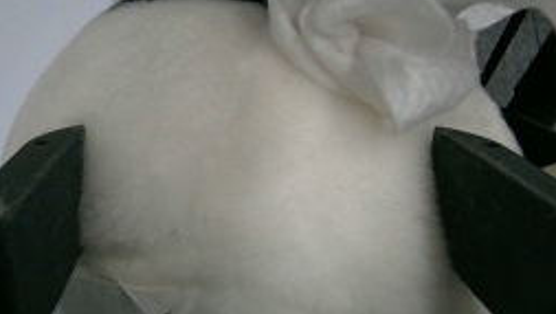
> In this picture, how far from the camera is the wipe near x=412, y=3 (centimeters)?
8.5
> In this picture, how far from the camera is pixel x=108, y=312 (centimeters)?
8.4
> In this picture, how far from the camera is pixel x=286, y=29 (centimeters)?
8.9
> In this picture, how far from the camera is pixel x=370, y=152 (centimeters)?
9.2
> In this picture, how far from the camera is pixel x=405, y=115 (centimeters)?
9.2
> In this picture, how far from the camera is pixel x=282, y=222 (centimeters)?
8.3
